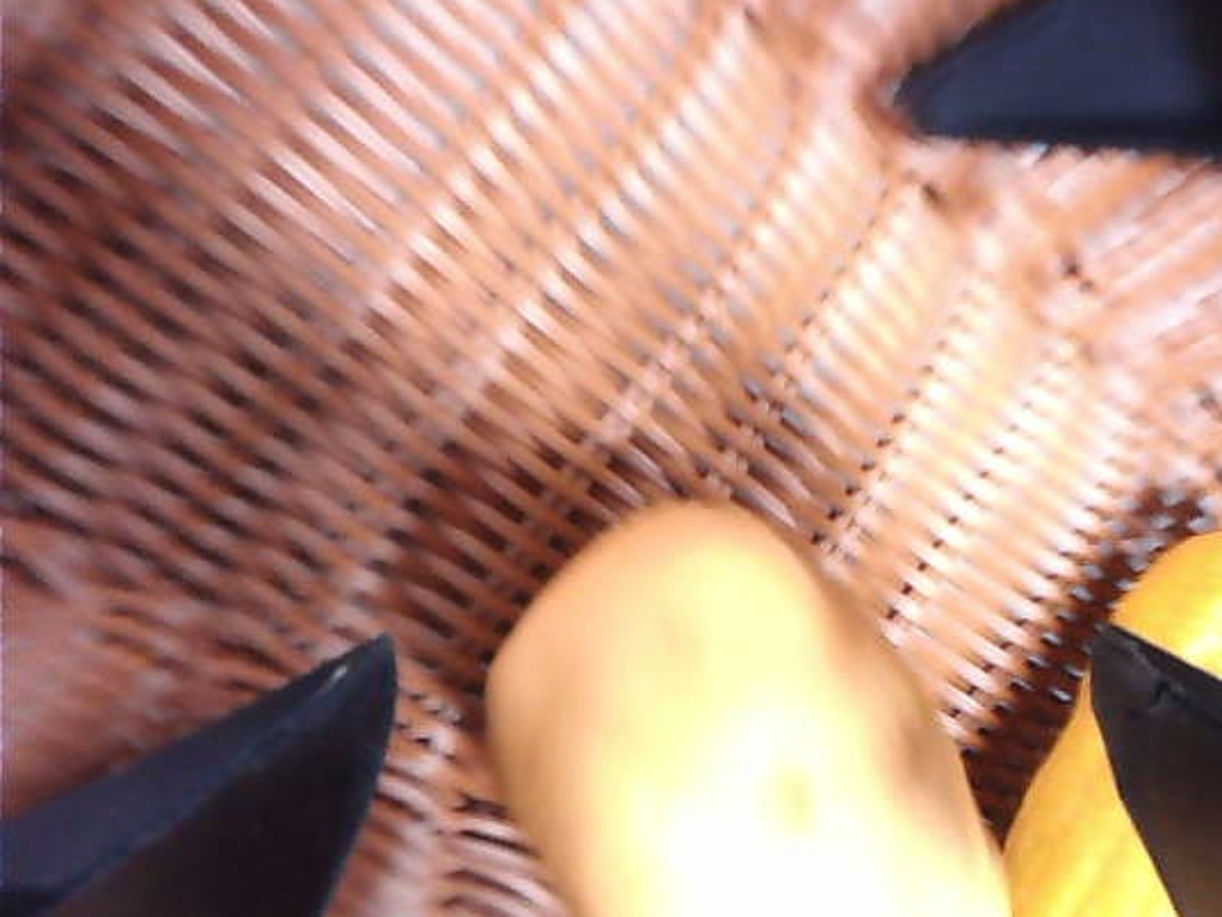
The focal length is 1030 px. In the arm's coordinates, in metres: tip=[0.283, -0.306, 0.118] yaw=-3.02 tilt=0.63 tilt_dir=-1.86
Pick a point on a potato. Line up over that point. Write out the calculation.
Potato: pixel (730, 774)
Where the gripper would land: (729, 666)
Offset right in the picture ≈ -0.001 m
Offset up in the picture ≈ -0.013 m
Picture right, in the arm's axes = (cos(yaw), sin(yaw)) = (cos(-3.02), sin(-3.02)) = (-0.993, -0.121)
Picture up, in the arm's axes = (-sin(yaw), cos(yaw)) = (0.121, -0.993)
Move = offset right × picture right + offset up × picture up = -0.001 × (-0.993, -0.121) + (-0.013) × (0.121, -0.993) = (-0.001, 0.013) m
New position = tip + move = (0.283, -0.306) + (-0.001, 0.013) = (0.282, -0.293) m
Length of the move = √((-0.001)² + 0.013²) = 0.013 m
Lined up to begin with (within 0.02 m)? 0.013 < 0.02, so yes
